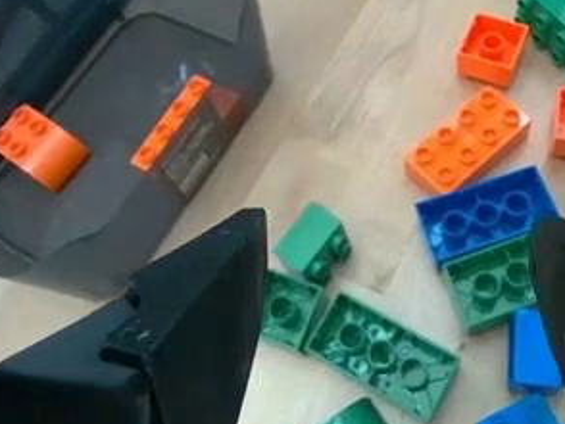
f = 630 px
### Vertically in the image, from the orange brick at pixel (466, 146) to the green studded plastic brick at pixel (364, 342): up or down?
down

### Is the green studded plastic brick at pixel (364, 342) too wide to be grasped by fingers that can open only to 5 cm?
No

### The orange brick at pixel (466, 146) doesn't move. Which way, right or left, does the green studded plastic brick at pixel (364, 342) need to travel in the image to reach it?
right

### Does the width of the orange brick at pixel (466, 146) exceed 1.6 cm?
Yes

